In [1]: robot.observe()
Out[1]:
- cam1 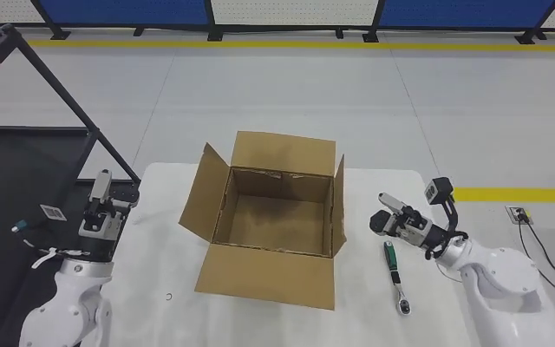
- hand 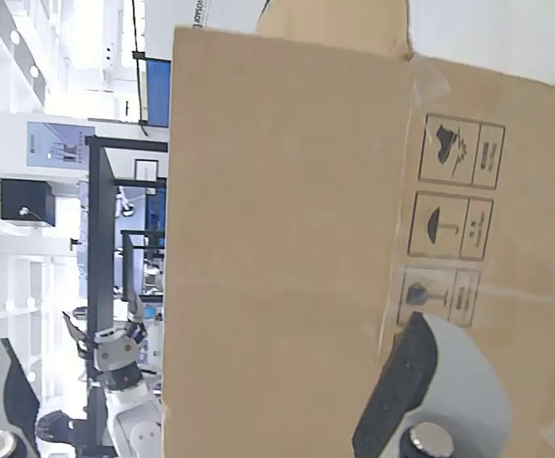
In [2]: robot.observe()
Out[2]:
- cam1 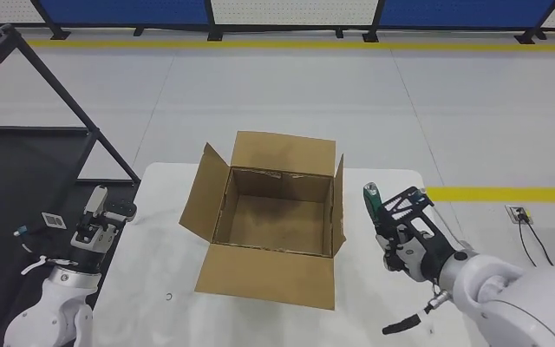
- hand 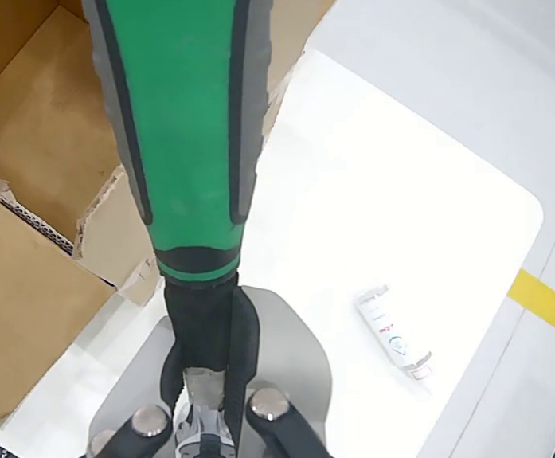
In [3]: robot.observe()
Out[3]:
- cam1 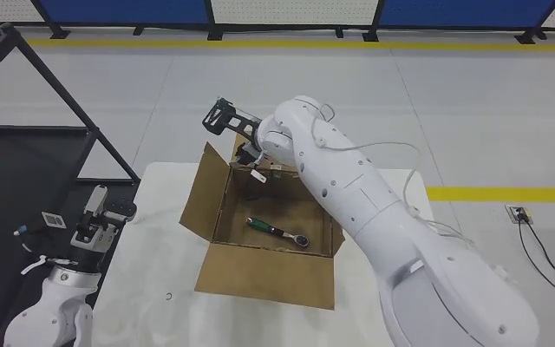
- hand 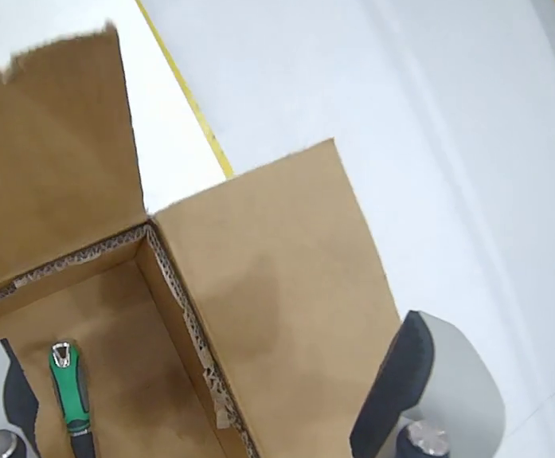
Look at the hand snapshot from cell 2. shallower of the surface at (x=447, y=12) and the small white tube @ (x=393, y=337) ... the small white tube @ (x=393, y=337)
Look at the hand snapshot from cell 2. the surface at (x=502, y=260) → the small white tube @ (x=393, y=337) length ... 7.7 in
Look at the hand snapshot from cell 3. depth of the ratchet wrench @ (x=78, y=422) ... 11.9 in
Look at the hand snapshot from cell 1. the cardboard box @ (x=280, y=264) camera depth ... 7.7 in
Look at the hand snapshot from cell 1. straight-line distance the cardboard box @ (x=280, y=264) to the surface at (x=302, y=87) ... 3.3 in
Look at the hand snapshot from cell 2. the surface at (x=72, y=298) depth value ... 9.9 in
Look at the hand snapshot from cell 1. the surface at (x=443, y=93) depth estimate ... 8.6 in
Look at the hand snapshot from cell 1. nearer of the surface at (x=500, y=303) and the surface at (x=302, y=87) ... the surface at (x=302, y=87)
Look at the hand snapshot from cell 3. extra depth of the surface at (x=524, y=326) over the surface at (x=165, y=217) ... 49.5 in
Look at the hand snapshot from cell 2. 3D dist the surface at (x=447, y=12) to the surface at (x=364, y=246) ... 52.4 in
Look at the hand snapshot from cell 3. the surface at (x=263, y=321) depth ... 9.4 in
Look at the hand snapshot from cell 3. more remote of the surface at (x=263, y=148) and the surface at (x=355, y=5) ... the surface at (x=355, y=5)
